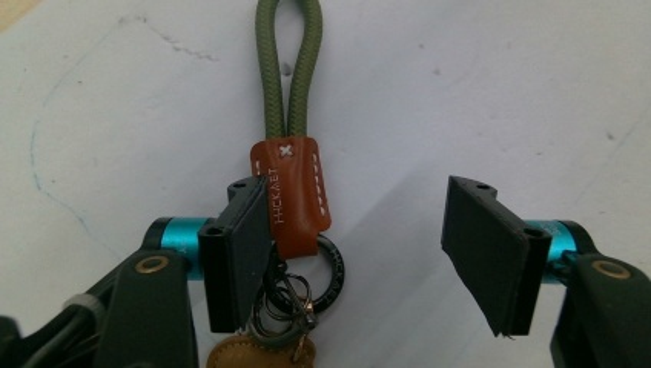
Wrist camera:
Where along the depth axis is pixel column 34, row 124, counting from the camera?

12.6 cm

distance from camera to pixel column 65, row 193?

12.2 cm

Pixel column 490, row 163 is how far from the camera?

12.6 cm

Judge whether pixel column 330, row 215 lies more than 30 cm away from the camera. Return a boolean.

false

